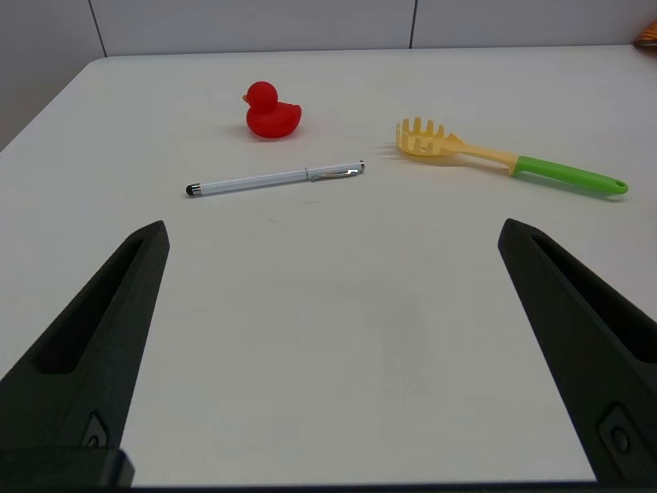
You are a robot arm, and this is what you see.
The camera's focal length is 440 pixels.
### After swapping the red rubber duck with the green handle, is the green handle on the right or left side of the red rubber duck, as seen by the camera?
Left.

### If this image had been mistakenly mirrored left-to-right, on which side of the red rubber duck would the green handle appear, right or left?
Left.

